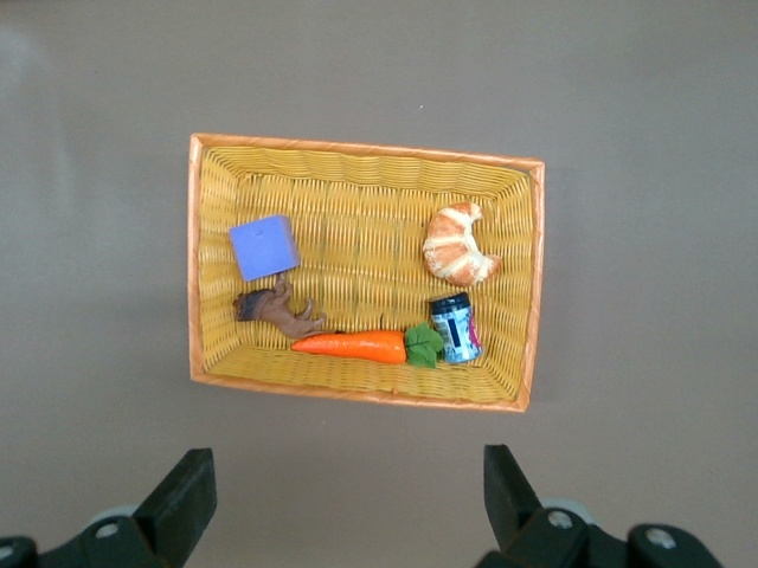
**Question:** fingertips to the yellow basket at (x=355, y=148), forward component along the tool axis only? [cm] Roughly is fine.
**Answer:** 35

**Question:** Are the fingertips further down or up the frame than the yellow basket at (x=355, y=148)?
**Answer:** down

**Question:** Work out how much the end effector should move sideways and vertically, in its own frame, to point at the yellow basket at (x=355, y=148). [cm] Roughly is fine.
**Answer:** 1 left / 17 up

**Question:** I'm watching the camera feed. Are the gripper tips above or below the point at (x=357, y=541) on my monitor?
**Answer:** above

